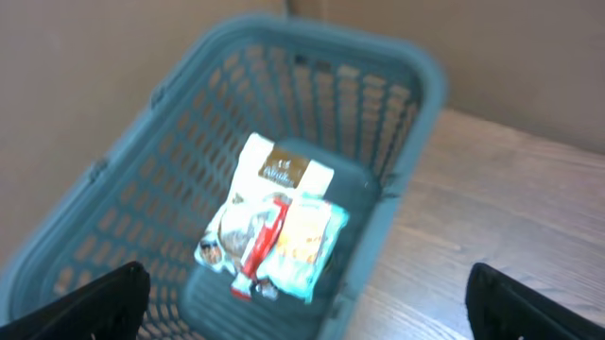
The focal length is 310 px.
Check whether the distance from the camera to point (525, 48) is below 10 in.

no

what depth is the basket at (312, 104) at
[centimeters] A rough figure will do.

around 47 cm

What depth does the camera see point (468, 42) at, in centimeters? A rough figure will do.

around 48 cm

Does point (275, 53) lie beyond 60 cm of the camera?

no

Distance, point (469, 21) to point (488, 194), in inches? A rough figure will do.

around 11 in

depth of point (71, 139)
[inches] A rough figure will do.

around 15 in

